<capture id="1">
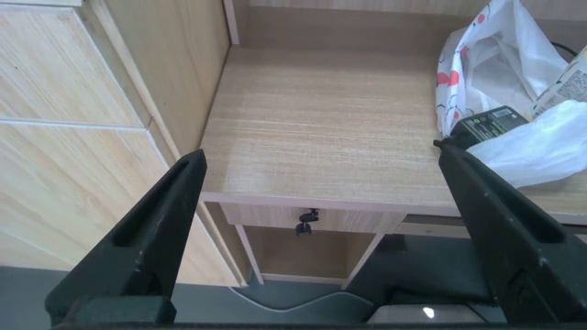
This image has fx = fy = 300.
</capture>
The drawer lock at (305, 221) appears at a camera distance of 435 millimeters.
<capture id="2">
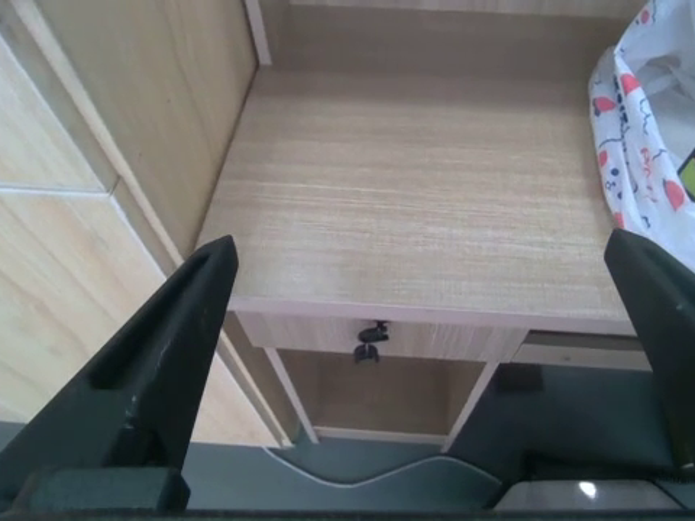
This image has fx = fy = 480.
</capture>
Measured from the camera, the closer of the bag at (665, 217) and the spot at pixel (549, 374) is the bag at (665, 217).
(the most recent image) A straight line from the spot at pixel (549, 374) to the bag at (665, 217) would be 802 millimeters long.
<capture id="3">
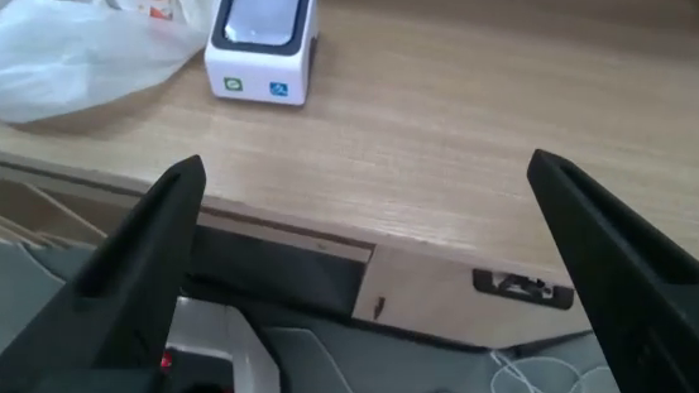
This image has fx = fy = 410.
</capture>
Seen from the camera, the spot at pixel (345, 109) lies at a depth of 416 millimeters.
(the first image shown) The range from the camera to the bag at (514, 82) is 515 millimeters.
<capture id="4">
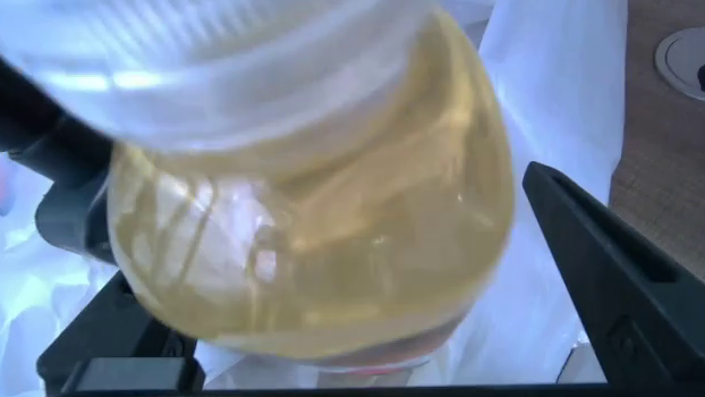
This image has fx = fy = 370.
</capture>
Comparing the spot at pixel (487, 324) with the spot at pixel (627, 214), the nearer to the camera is the spot at pixel (487, 324).
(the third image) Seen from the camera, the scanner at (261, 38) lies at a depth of 377 millimeters.
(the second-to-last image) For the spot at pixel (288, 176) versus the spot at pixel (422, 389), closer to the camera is the spot at pixel (288, 176).
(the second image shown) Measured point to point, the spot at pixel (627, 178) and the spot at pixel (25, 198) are 478 millimeters apart.
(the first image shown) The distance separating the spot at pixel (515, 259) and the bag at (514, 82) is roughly 564 millimeters.
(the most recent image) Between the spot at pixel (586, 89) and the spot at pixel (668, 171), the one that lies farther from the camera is the spot at pixel (668, 171).
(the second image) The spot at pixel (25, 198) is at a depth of 340 millimeters.
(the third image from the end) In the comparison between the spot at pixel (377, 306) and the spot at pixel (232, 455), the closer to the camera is the spot at pixel (377, 306).
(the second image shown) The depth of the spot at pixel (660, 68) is 527 millimeters.
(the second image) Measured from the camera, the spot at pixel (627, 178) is 409 millimeters away.
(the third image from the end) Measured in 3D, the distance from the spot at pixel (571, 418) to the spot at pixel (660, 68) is 767 millimeters.
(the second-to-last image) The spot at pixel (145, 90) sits 408 millimeters from the camera.
